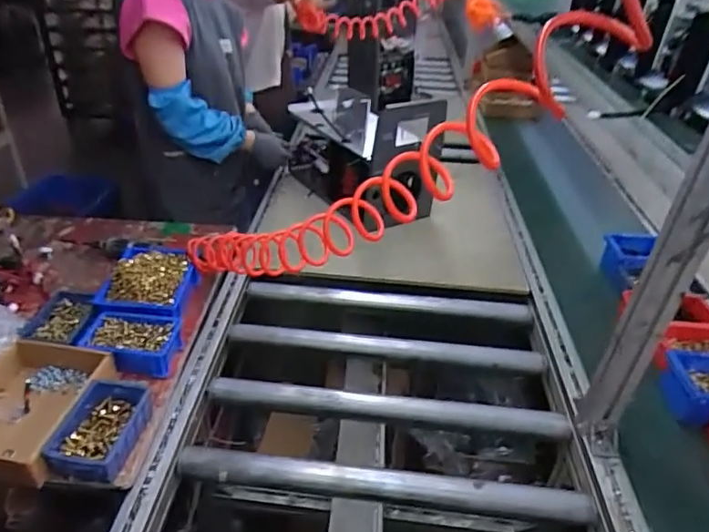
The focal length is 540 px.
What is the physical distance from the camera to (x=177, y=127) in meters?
1.30

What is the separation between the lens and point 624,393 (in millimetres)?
799

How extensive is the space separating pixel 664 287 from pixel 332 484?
508 mm

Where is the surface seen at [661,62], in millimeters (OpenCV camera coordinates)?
(477, -317, 919)

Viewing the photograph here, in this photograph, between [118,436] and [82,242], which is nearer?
[118,436]

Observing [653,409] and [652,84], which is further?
[652,84]

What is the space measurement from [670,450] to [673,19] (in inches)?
25.77

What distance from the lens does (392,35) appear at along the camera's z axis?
76.21 inches

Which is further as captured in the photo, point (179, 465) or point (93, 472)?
point (179, 465)

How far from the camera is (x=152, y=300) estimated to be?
3.019ft

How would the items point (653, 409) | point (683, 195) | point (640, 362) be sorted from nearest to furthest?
1. point (683, 195)
2. point (640, 362)
3. point (653, 409)

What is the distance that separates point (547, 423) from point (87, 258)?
975 millimetres

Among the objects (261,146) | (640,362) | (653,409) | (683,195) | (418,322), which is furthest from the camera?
(261,146)

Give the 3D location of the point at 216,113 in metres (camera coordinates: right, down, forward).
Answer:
(-0.358, -0.389, 1.375)

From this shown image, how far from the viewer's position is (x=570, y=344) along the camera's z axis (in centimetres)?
102.8

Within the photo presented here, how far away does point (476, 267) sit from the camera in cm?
141.6

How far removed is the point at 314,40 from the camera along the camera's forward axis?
8.434 feet

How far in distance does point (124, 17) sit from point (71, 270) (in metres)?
0.57

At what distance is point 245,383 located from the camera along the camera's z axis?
2.977 ft

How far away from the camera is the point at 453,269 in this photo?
141.6 centimetres

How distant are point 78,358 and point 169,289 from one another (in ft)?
0.65

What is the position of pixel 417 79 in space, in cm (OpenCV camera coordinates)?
(26.1, -79.7, 240.9)

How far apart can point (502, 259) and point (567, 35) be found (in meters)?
0.53
